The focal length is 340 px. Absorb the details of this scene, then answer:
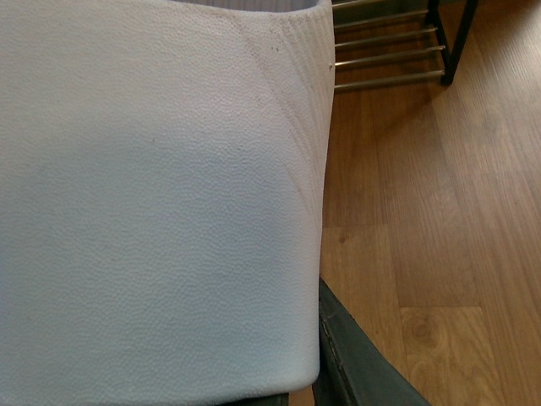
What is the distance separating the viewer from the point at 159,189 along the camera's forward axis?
2.38 inches

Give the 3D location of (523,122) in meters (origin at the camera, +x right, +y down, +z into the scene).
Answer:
(0.418, -0.140, 0.551)

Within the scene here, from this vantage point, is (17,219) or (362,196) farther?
(362,196)

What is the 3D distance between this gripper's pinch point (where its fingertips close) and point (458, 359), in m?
0.44

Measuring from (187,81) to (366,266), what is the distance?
488 mm

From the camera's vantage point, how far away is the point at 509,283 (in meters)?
0.46

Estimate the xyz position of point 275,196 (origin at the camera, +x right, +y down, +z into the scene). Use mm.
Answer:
(1, -2, 65)

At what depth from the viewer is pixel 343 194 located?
573 mm

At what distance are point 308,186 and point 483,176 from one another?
0.57 meters

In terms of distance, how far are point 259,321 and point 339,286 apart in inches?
18.40

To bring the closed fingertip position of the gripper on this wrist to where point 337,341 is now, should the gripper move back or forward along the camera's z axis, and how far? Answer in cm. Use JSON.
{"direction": "back", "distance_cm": 3.3}

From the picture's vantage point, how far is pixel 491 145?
548mm

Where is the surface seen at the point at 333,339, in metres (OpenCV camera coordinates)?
(0.013, 0.027, 0.067)

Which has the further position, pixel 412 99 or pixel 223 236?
pixel 412 99

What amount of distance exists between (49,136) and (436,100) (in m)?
0.68

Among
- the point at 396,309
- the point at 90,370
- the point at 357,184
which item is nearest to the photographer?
the point at 90,370

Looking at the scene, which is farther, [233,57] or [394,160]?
[394,160]

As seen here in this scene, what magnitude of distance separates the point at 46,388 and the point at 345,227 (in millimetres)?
515

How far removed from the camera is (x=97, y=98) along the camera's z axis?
61mm

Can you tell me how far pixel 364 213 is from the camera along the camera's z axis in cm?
55.1

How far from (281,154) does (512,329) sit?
0.51 metres

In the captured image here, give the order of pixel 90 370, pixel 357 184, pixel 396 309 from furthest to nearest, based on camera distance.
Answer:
pixel 357 184 > pixel 396 309 > pixel 90 370

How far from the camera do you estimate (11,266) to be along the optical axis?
6.1cm

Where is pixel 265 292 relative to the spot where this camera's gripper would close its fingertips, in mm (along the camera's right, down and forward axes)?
(-9, -6, -36)

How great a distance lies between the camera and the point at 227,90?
64 millimetres

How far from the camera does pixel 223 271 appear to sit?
0.06 metres

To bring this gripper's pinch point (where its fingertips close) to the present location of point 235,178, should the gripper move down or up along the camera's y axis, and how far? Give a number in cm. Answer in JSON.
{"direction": "up", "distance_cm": 2.8}
